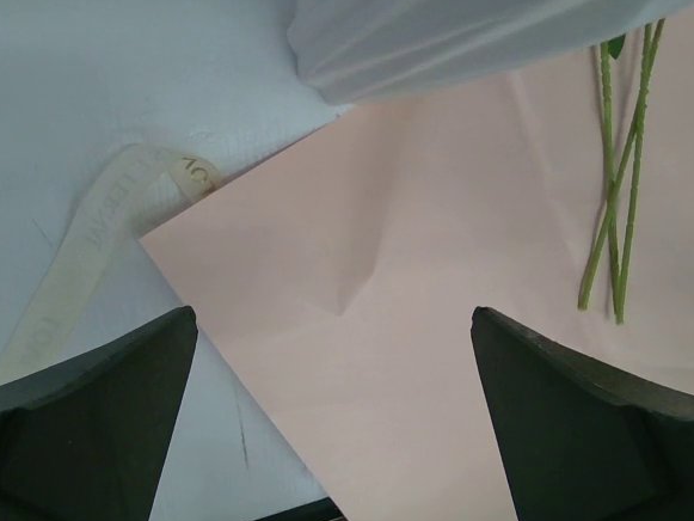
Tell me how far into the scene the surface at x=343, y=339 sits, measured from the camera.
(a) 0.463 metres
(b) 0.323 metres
b
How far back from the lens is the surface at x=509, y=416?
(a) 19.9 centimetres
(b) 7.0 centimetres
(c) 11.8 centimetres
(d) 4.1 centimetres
c
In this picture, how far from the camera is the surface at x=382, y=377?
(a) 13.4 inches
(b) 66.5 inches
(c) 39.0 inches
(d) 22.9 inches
a
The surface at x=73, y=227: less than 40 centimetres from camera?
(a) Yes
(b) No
a
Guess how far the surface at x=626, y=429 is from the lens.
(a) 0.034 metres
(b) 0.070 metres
b
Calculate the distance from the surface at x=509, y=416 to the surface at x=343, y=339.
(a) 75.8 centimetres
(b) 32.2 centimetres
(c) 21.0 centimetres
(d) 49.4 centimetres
c
